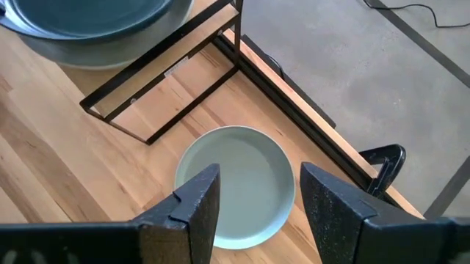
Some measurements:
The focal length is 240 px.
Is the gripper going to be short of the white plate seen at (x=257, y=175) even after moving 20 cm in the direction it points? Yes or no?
Yes
